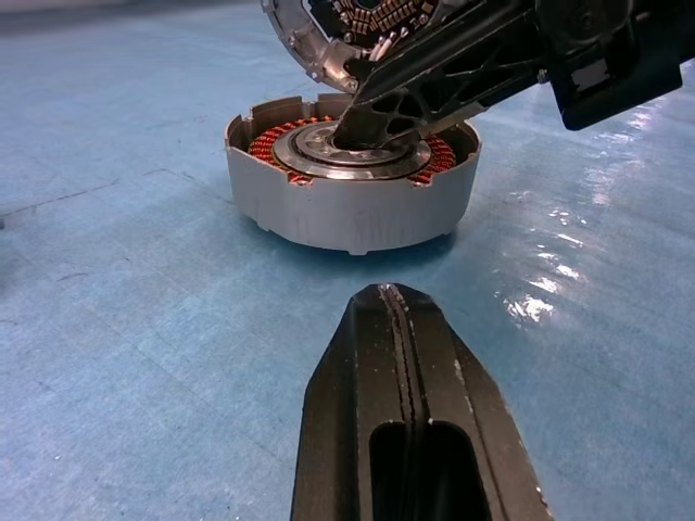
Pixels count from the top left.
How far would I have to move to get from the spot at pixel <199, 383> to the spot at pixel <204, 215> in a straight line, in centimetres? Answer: About 8.8 centimetres, straight-line.
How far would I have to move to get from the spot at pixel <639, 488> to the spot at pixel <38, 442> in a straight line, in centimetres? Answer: About 14.5 centimetres, straight-line.
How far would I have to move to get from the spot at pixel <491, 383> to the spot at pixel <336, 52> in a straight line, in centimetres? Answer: About 14.8 centimetres, straight-line.
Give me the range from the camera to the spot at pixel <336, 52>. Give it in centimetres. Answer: Its depth is about 16.9 centimetres.
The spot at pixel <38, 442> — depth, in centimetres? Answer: Its depth is about 10.3 centimetres.
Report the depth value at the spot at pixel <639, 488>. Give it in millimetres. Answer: Somewhere near 101 millimetres.
